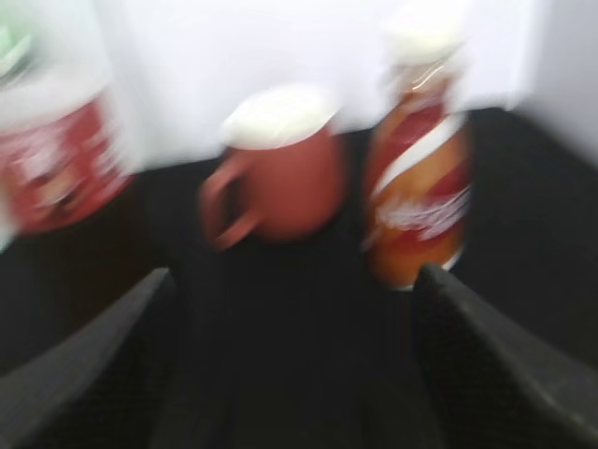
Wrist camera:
- depth from camera for the orange-labelled bottle seen at (421,195)
- 185 mm
- depth of pixel (448,174)
- 184 mm
- For this image, determine the depth of pixel (505,308).
- 211 mm
- distance from camera to pixel (103,234)?
- 292 mm
- how far pixel (448,174) from pixel (505,308)
- 74 mm
